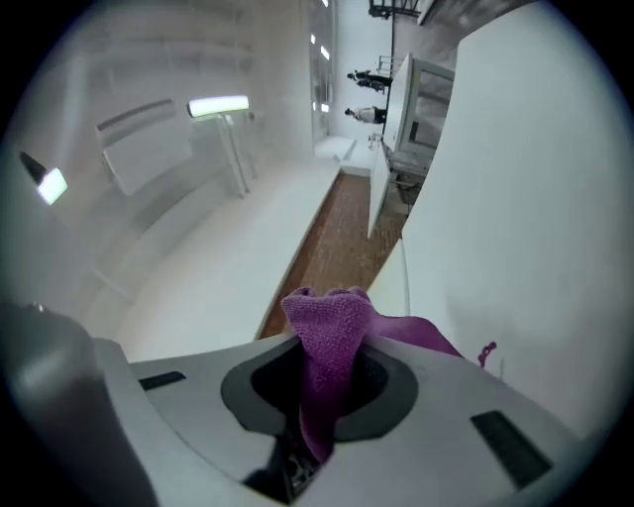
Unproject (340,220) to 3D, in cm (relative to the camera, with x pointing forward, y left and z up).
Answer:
(200.2, -25.4, 49.5)

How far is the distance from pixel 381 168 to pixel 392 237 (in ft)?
3.21

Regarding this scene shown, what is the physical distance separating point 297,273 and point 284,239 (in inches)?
17.06

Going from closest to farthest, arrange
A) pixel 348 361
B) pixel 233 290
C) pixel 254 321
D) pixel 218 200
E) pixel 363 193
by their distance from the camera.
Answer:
pixel 348 361 → pixel 254 321 → pixel 233 290 → pixel 218 200 → pixel 363 193

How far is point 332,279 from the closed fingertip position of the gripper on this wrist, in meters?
1.32

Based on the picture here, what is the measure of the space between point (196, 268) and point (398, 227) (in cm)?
256.7

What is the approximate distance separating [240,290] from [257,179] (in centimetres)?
237.4

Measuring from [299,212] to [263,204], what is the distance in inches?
24.26

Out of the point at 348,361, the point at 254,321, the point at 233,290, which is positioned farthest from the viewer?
the point at 233,290

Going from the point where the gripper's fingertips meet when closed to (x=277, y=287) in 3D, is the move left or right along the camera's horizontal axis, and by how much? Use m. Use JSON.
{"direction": "left", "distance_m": 0.371}

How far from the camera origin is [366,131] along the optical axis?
14.230 feet

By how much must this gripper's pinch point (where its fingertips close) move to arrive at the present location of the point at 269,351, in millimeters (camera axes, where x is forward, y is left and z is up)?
(-40, 19, 5)

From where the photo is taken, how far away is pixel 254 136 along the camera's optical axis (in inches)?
93.05

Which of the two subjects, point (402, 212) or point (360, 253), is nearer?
point (402, 212)

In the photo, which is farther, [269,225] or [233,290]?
[269,225]

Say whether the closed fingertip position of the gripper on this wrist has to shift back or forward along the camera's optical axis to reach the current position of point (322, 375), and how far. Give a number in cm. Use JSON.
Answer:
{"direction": "back", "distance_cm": 3.7}

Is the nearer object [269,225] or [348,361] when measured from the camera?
[348,361]

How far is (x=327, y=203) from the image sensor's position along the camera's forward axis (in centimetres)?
226.7

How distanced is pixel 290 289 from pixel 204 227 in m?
1.59

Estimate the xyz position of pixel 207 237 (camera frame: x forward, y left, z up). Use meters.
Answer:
(1.640, 1.467, 0.248)

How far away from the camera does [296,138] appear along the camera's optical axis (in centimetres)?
279.1

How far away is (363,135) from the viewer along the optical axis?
14.617ft

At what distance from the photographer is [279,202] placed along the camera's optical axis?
208.7cm

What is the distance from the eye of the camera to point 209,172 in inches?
71.18

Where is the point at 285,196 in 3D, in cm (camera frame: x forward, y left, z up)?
(219.0, 55.7, 93.0)

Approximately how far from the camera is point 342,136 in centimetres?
463.9

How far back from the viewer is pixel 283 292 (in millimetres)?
1327
